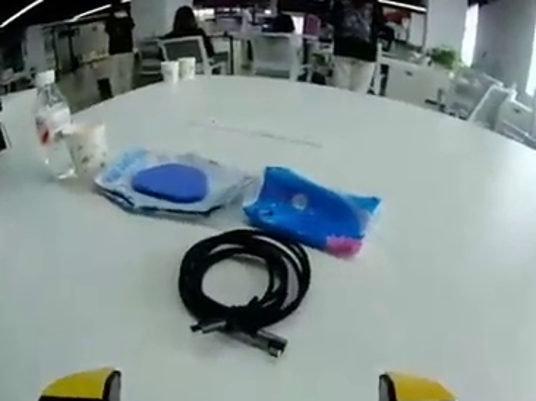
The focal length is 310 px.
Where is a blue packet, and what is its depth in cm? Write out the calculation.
Pixel: (309, 208)
Endpoints: (257, 193), (367, 230)
Size in the image = √((367 − 257)² + (230 − 193)²) = 116 px
Real size ≈ 12.6 cm
Depth = focal length × real size / size in the image = 310 × 12.6 / 116 = 33.7 cm
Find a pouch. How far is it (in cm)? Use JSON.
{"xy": [172, 182], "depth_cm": 37.6}
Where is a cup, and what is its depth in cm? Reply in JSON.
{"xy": [87, 148], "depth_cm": 39.0}
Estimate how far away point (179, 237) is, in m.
0.311
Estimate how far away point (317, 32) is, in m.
2.784
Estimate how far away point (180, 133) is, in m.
0.554
